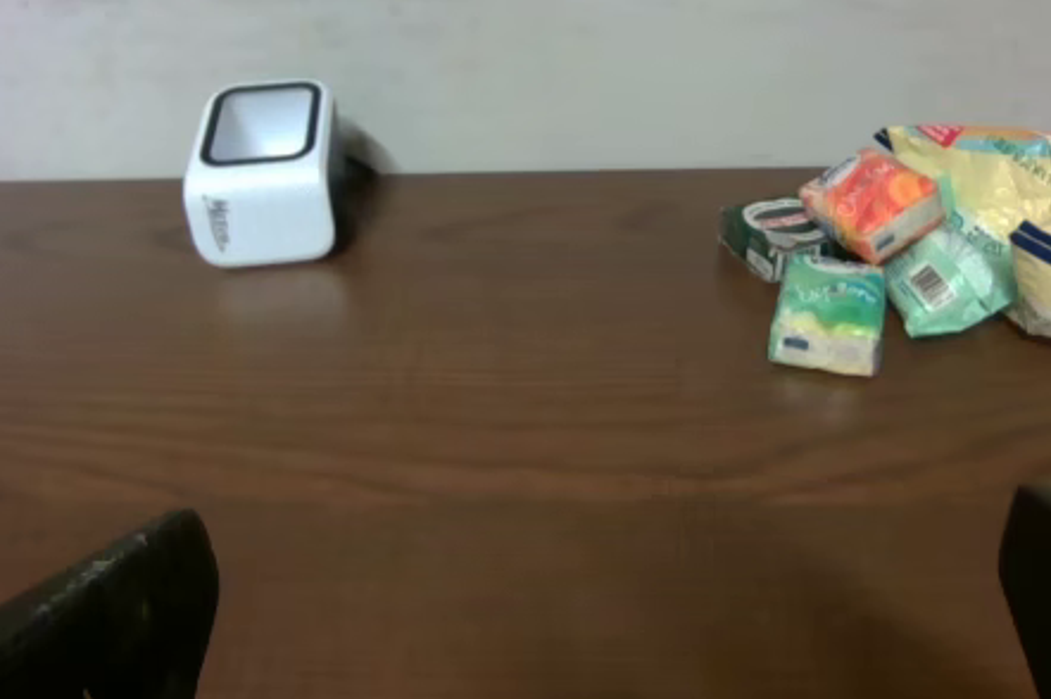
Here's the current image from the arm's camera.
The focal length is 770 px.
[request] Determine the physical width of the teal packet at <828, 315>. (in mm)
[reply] 50
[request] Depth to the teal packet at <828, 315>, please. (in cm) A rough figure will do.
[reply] 38
